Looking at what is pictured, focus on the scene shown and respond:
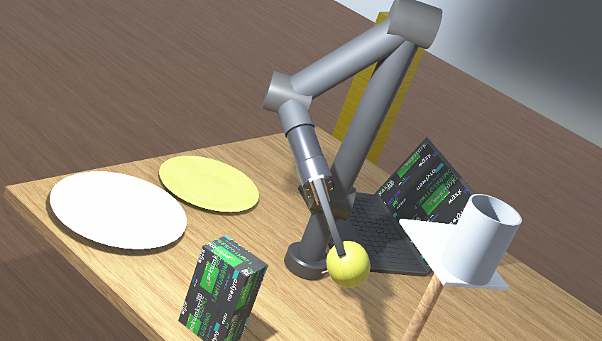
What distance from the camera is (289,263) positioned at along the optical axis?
5.145 ft

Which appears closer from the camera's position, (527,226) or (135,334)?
(135,334)

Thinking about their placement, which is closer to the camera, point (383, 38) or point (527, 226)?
point (383, 38)

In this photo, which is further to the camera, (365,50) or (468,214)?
(365,50)

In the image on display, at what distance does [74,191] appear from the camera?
154.9 cm

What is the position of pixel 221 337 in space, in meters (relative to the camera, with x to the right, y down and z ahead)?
(-0.130, 0.271, 1.285)

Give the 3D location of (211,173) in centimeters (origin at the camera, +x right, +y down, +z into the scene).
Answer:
(-20.5, 0.7, 180.7)

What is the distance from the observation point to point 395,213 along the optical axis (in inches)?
74.09

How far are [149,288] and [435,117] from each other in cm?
365.8

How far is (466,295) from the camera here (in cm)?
171.6

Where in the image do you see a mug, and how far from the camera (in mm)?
(480, 239), 1090 mm

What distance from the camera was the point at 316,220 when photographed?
153.0 centimetres

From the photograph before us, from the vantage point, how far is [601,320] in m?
1.817

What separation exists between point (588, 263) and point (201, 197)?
2600 mm

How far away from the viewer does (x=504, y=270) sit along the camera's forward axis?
1874 millimetres

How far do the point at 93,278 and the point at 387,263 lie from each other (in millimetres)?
635

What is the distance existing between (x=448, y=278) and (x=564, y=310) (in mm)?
806

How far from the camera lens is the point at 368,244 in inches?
68.59
